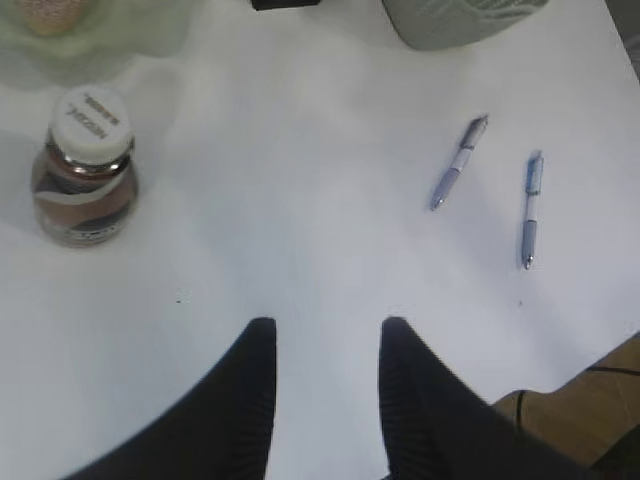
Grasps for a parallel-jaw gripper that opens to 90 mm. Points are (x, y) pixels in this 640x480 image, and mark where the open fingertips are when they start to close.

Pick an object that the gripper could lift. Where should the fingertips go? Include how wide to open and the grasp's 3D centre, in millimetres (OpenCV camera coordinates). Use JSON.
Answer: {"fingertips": [[27, 191], [155, 124]], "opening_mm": 66, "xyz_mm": [-106, -32, 235]}

